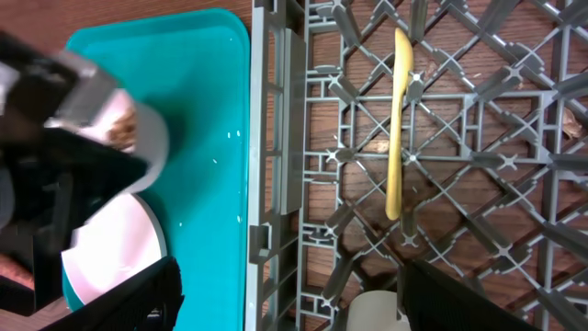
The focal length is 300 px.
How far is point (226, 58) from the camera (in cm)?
33.8
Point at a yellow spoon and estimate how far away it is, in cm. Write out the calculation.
Pixel: (395, 138)
Edges: (394, 220), (405, 34)
Apparent size = sqrt((405 - 394)^2 + (220 - 34)^2) = 186 px
Actual size: about 15.1 cm
Depth = focal length * actual size / apparent size = 300 * 15.1 / 186 = 24.4 cm
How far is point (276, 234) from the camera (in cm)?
25.1
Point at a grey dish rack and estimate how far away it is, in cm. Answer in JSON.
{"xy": [277, 138], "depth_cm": 25.3}
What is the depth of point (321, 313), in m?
0.296
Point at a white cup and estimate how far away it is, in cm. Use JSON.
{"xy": [377, 315], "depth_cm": 22.6}
